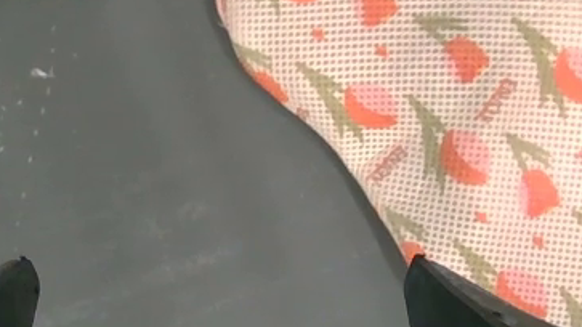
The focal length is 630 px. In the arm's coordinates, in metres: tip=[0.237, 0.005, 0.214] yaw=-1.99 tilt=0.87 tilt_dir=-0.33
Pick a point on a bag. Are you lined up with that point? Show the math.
Bag: at (493, 69)
Where the gripper would land if lowered straight down: (260, 219)
Gap right in the picture ≈ 0.108 m
Gap up in the picture ≈ 0.074 m
Picture right, in the arm's axes = (cos(yaw), sin(yaw)) = (cos(-1.99), sin(-1.99)) = (-0.407, -0.913)
Picture up, in the arm's axes = (-sin(yaw), cos(yaw)) = (0.913, -0.407)
Move = gap right × picture right + gap up × picture up = 0.108 × (-0.407, -0.913) + 0.074 × (0.913, -0.407) = (0.024, -0.129) m
New position = tip + move = (0.237, 0.005) + (0.024, -0.129) = (0.261, -0.124) m
Length of the move = √(0.024² + (-0.129)²) = 0.131 m
Lined up (within 0.02 m)? 0.131 ≥ 0.02, so no
